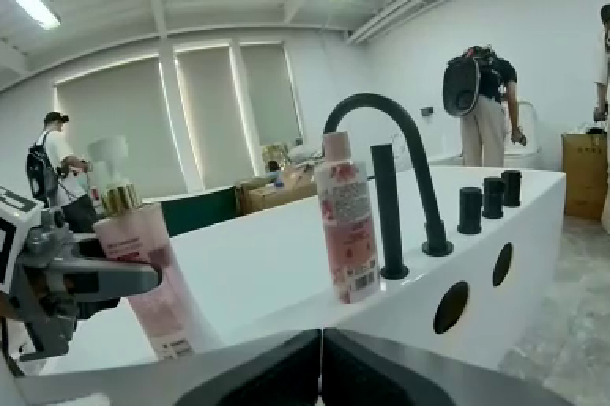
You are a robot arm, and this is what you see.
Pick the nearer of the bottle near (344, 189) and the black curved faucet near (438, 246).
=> The bottle.
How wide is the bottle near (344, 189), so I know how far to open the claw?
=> 0.058 meters.
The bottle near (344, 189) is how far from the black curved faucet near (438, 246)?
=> 0.200 meters.
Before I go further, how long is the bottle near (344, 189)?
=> 0.197 meters.
